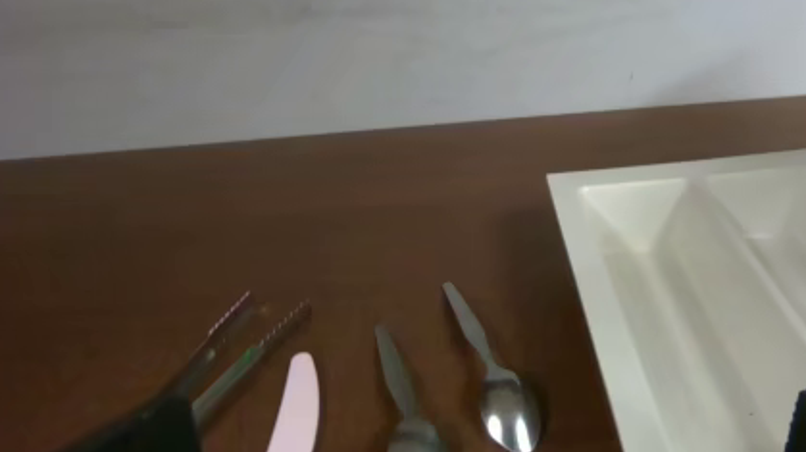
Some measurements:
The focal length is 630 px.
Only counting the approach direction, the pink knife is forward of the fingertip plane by 0.150 m.
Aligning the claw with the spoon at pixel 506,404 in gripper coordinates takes 0.004 m to the right and 0.145 m down.
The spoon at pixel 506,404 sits 0.298 m from the camera.
